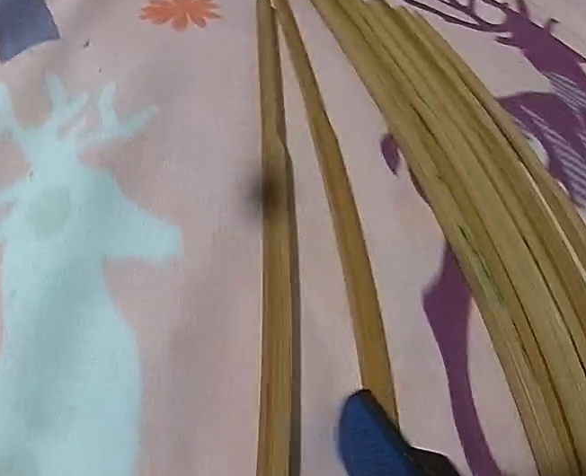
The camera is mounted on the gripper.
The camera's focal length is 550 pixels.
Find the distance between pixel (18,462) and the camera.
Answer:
9.7 cm.
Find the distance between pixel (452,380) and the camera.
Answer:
13.4 cm.
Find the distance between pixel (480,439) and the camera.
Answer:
12.6 cm.
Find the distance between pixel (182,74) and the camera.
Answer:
17.5 cm.
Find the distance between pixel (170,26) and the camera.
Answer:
19.0 cm.
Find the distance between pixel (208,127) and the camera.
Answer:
16.3 cm.
